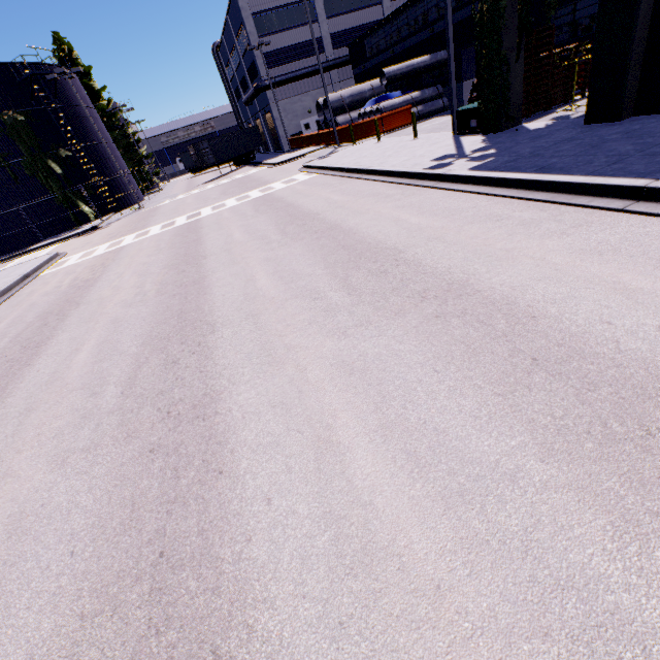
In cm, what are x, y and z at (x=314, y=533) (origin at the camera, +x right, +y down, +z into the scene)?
(-12, 152, 247)

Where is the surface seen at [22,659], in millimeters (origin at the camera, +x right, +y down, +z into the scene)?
(-2155, 2307, 2311)

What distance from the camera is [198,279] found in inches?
328

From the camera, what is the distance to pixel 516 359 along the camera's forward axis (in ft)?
10.9

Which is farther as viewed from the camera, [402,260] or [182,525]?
[402,260]

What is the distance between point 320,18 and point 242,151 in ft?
53.0

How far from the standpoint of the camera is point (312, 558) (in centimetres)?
233

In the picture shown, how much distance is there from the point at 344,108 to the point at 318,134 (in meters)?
3.29

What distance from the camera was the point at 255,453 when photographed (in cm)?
325

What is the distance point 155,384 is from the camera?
482 centimetres

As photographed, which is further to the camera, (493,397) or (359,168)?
(359,168)

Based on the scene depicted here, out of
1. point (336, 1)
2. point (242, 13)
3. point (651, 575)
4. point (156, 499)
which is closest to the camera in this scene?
point (651, 575)

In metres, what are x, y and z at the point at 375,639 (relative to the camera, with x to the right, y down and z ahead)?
(0.26, 1.78, 1.89)

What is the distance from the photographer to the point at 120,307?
8.20m

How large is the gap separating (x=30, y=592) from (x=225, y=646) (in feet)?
6.29

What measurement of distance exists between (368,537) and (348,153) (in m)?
21.3

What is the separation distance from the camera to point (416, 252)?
612cm

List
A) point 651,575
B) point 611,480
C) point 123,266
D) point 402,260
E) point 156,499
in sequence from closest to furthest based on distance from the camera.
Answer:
point 651,575, point 611,480, point 156,499, point 402,260, point 123,266

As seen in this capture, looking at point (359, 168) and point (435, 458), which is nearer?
point (435, 458)

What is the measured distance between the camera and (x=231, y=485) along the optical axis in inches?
119

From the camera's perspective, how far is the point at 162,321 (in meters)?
6.73

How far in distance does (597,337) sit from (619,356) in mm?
299

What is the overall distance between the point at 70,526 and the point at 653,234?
7668mm
